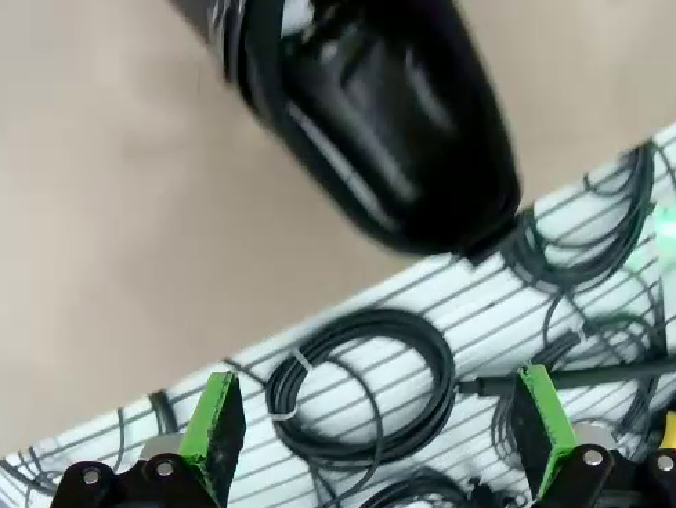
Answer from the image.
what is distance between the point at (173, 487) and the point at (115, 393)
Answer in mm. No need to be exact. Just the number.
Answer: 206
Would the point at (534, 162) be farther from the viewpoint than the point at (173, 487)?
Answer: Yes.
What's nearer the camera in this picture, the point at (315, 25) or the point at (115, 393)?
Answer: point at (315, 25)
